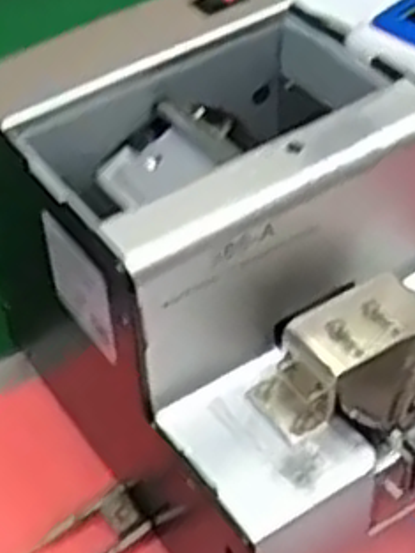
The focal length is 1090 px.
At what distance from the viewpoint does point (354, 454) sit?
336mm

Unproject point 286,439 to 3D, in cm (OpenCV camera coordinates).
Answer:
(2.4, 5.0, 34.2)

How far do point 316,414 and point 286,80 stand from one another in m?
0.136

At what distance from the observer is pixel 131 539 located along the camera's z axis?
39.7 cm

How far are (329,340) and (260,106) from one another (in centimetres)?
11.5

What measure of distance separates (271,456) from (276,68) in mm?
153

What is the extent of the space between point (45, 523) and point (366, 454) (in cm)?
13.4

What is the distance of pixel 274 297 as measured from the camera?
0.362m

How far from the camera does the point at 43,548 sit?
1.299 feet

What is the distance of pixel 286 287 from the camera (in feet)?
1.190

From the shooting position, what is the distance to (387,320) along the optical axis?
1.119 ft

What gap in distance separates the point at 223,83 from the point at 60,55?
66 millimetres

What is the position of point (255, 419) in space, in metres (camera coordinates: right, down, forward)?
(0.015, 0.045, 0.346)

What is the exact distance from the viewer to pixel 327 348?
1.107 feet

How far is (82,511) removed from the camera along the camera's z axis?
40.3 centimetres

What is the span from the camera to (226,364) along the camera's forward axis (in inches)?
13.92

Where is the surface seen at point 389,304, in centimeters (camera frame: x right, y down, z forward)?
(5.7, 0.9, 34.6)
